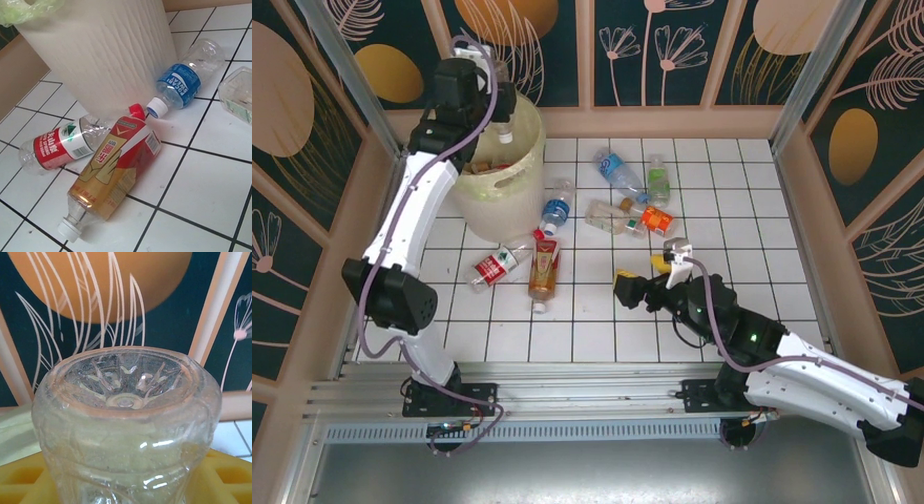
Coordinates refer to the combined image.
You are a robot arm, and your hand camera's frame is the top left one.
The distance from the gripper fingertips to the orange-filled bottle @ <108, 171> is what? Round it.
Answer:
27 cm
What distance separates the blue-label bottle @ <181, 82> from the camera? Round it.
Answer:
43 cm
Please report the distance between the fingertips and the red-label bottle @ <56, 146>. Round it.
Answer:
37 cm
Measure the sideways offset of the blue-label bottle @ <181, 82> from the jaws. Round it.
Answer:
Right: 9 cm
